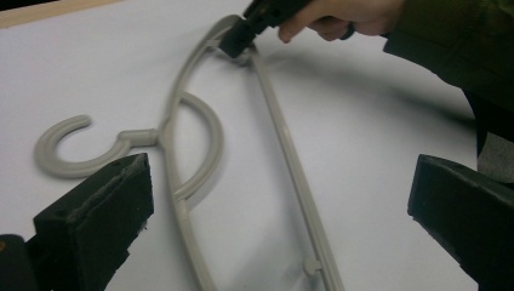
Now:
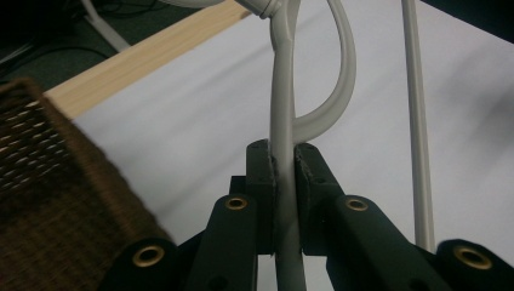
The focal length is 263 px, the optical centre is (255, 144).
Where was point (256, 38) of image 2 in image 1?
[113, 22]
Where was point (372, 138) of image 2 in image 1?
[255, 118]
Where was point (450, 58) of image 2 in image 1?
[336, 49]
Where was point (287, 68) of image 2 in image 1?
moved
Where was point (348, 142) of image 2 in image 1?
[222, 123]
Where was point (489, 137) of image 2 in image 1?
[386, 114]
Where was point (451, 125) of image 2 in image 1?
[346, 104]
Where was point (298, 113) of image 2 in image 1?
[155, 93]
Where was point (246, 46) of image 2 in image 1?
[97, 28]
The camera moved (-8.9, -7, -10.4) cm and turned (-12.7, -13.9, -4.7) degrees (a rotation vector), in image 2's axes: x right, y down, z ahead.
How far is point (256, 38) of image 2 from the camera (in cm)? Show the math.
In image 1: (113, 22)
Lens distortion: small
Corrected for the turn = (113, 22) rotated by (12.7, 13.9, 4.7) degrees = (187, -51)
Disparity in y = -51 − 38 = -89 px
Pixels from centre = -51 − 144 = -195 px
Depth = (focal length × move down − pixels from centre × move ahead) ÷ disparity = (263 × (-7) − (-195) × (-10.4)) ÷ (-89) = (-1841 − 2028) ÷ (-89) = -3869 ÷ (-89) = 43.5 cm
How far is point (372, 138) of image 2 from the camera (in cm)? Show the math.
In image 1: (255, 118)
Lens distortion: small
Corrected for the turn = (255, 118) rotated by (12.7, 13.9, 4.7) degrees = (327, 58)
Disparity in y = 58 − 138 = -80 px
Pixels from centre = 58 − 144 = -86 px
Depth = (focal length × move down − pixels from centre × move ahead) ÷ disparity = (263 × (-7) − (-86) × (-10.4)) ÷ (-80) = (-1841 − 894.4) ÷ (-80) = -2735.4 ÷ (-80) = 34.2 cm
